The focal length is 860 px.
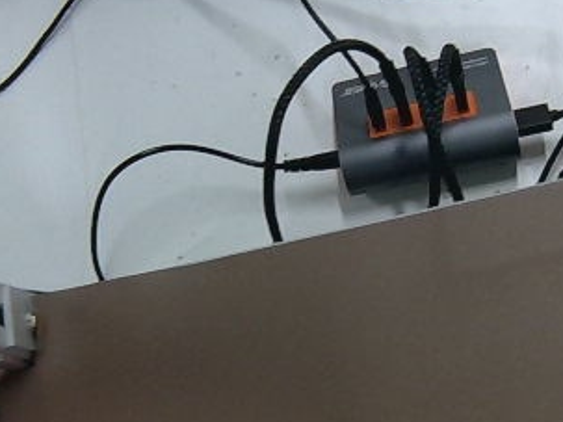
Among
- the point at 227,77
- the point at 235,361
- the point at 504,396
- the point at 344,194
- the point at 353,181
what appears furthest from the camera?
the point at 227,77

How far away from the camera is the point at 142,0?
1.826ft

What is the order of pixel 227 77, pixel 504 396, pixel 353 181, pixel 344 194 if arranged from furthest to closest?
1. pixel 227 77
2. pixel 344 194
3. pixel 353 181
4. pixel 504 396

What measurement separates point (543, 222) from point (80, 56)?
329mm

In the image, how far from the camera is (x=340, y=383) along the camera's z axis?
0.343 m

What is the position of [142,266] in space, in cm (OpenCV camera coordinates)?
(-7.9, 3.2, 50.1)

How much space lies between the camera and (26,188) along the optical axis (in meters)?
0.537

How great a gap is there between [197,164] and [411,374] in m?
0.220

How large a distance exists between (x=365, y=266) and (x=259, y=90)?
193 mm

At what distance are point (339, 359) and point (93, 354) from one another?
4.13 inches

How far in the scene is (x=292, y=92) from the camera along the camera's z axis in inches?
14.93

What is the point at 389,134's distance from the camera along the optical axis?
0.450 m

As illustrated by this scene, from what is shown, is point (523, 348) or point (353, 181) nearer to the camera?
point (523, 348)

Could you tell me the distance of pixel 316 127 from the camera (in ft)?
1.634

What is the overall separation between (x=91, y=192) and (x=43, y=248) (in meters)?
0.043

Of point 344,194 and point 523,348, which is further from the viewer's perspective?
point 344,194

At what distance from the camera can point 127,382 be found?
14.36 inches

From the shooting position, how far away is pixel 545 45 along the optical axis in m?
0.479

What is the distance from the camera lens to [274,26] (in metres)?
0.527

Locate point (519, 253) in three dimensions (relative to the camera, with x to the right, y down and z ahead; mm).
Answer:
(96, 17, 340)

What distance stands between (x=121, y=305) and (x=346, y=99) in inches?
6.99

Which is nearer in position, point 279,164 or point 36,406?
point 36,406

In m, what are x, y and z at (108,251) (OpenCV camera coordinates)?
(-0.098, 0.024, 0.509)
